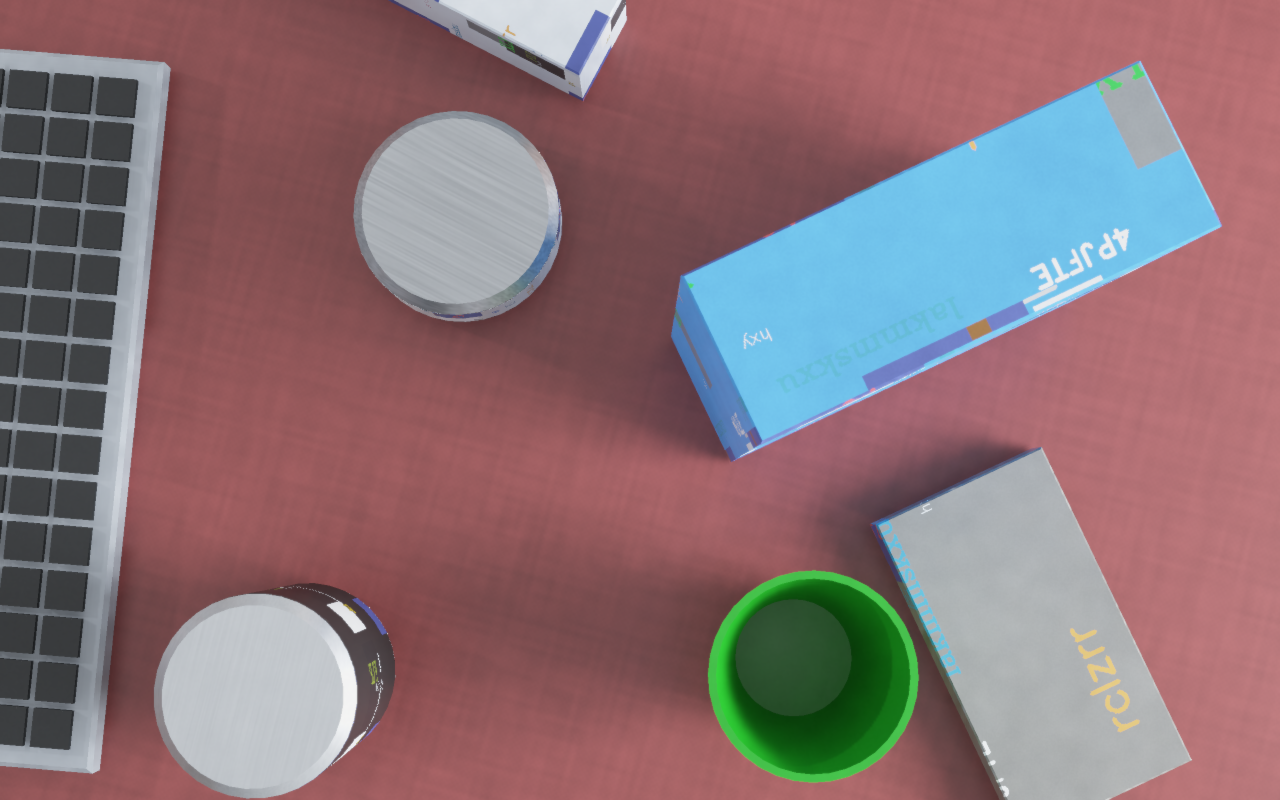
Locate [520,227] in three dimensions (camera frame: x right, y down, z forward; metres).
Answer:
(-0.049, -0.071, 0.730)

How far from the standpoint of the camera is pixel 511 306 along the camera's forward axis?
75.2 cm

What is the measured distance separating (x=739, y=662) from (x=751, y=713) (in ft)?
0.109

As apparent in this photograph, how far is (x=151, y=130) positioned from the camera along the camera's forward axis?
2.473ft

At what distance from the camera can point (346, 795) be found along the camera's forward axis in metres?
0.749

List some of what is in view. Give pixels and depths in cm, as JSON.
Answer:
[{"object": "box", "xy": [1030, 636], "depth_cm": 73.3}]

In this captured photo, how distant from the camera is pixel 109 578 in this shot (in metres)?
0.743

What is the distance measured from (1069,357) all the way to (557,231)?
0.226 metres

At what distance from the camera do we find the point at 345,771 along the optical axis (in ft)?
2.460

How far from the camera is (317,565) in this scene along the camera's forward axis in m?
0.756

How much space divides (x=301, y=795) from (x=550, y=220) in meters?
0.264

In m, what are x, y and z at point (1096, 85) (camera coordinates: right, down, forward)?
(0.147, -0.101, 0.570)

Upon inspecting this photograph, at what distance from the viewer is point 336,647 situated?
646 mm

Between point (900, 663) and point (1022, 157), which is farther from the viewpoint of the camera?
point (900, 663)

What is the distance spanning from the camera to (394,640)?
753 millimetres

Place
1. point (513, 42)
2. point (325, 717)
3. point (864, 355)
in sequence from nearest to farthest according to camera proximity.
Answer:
point (864, 355) < point (325, 717) < point (513, 42)

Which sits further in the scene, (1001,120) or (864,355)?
(1001,120)

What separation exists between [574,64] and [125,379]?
9.06 inches
